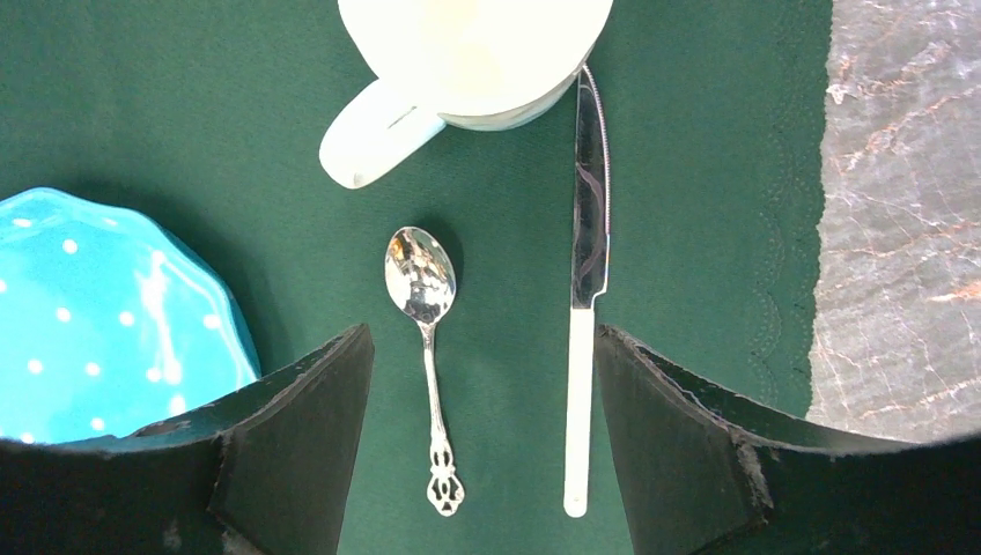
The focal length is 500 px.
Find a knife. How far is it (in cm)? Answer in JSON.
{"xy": [590, 208], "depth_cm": 24.6}
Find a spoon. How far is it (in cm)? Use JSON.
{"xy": [420, 280], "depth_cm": 25.0}
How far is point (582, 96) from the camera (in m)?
0.237
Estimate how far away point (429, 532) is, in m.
0.285
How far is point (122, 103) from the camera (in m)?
0.251
